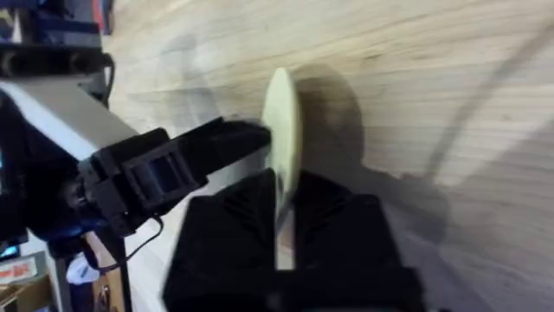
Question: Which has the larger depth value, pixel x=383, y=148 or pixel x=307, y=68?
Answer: Pixel x=307, y=68.

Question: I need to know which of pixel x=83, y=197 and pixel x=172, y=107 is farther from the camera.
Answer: Pixel x=172, y=107.

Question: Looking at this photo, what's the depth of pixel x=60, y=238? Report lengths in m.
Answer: 0.286 m.

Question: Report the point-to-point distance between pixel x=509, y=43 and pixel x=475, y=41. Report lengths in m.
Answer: 0.013 m.

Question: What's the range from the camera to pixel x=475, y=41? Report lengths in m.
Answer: 0.144 m.

